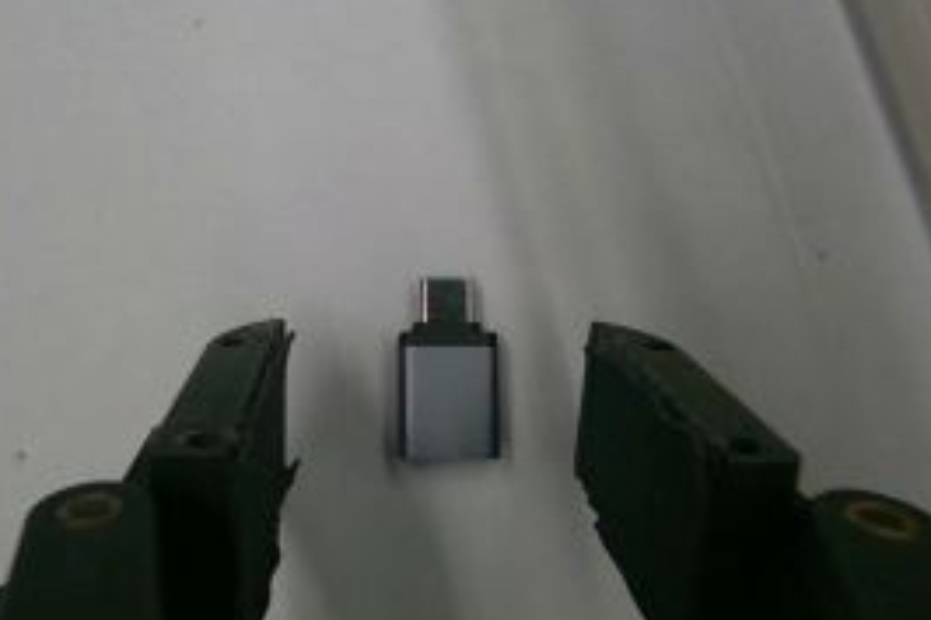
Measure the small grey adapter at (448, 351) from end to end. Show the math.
Real size ~ 2.7 cm
Opposite edges: (448, 278), (448, 460)
Apparent size = 460 - 278 = 182 px
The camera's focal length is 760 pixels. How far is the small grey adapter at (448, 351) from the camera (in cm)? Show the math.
Depth = focal length * real size / apparent size = 760 * 2.7 / 182 = 11.3 cm
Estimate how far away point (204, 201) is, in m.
0.120
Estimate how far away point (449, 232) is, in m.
0.119
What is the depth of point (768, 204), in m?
0.118
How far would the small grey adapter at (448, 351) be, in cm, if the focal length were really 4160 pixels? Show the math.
Depth = focal length * real size / apparent size = 4160 * 2.7 / 182 = 61.7 cm
